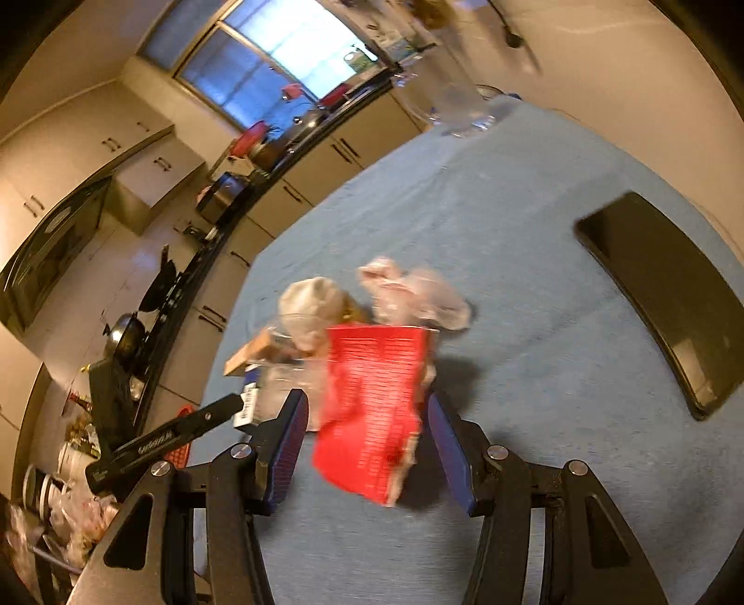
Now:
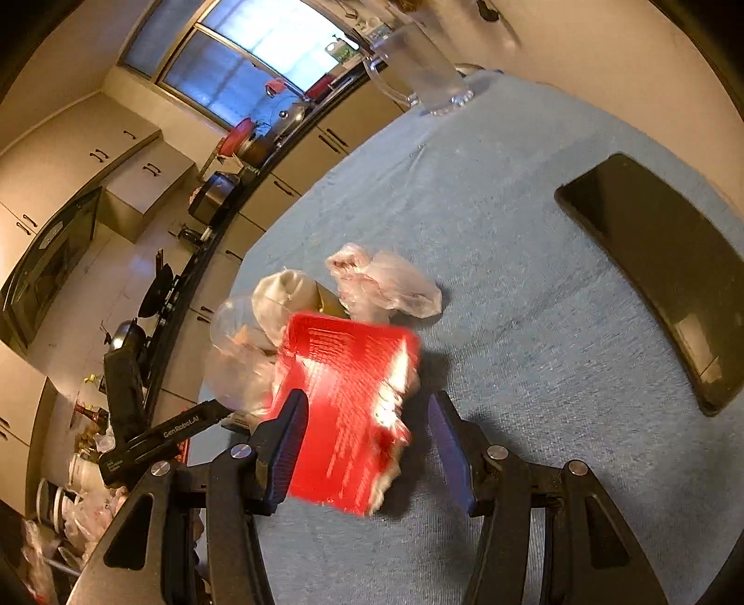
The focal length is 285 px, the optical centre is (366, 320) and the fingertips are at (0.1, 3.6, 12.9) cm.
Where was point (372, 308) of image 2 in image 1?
[407, 317]
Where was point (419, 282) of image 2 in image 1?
[450, 297]
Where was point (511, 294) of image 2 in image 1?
[533, 313]
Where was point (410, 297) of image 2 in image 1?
[441, 310]
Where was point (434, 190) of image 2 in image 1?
[459, 211]
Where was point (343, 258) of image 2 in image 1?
[377, 269]
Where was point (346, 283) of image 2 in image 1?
[384, 292]
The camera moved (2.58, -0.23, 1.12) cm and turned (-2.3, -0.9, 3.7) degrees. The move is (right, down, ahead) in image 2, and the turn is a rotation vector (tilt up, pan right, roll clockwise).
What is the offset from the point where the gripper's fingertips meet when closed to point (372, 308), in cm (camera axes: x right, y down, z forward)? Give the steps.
Same point in image 1: (407, 317)
Lens distortion: small
With the camera's turn undone = (407, 317) rotated by (2.3, 0.9, -3.7) degrees = (411, 303)
Shift in x = 411 - 372 = 39 px
Pixels from centre = 411 - 366 = 45 px
Depth = (focal length × move right - pixels from centre × move ahead) / shift = (285 × 2.58 - 45 × 1.12) / 39 = (735.3 - 50.4) / 39 = 684.9 / 39 = 17.6 cm
Right of the camera = (x - centre x) × depth / focal length = (372 - 366) × 17.6 / 285 = 0.4 cm
Down from the camera = (y - centre y) × depth / focal length = (308 - 320) × 17.6 / 285 = -0.7 cm
From the fingertips = (right, down, depth) - fingertips = (0.4, -0.7, 17.6) - (0.1, 3.6, 12.9) = (0.3, -4.3, 4.7) cm
Is that point where the fingertips would close? no
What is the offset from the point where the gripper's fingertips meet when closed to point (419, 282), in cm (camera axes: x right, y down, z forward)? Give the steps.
Same point in image 1: (450, 297)
Lens distortion: too large to triangulate
Depth by eye ≈ 17.3 cm
Right of the camera = (x - centre x) × depth / focal length = (419 - 366) × 17.3 / 285 = 3.2 cm
Down from the camera = (y - centre y) × depth / focal length = (282 - 320) × 17.3 / 285 = -2.3 cm
From the fingertips = (right, down, depth) - fingertips = (3.2, -2.3, 17.3) - (0.1, 3.6, 12.9) = (3.1, -5.9, 4.4) cm
Is that point where the fingertips would close? no
